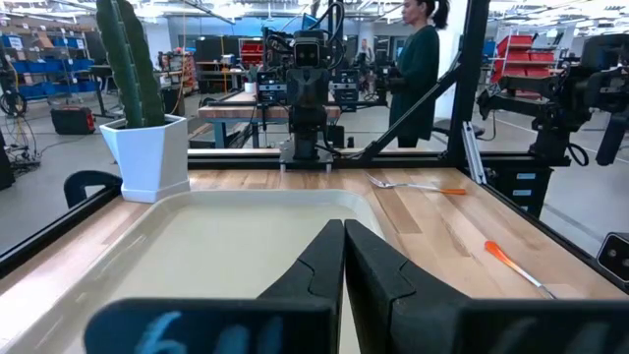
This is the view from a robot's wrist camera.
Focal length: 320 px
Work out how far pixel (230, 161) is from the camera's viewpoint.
76.7 cm

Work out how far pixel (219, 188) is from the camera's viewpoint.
65.0 cm

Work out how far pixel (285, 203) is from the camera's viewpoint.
57.8 cm

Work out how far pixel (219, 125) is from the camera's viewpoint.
181.3 cm

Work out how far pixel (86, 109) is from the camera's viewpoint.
441.8 cm

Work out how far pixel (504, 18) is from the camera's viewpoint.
447.6 cm

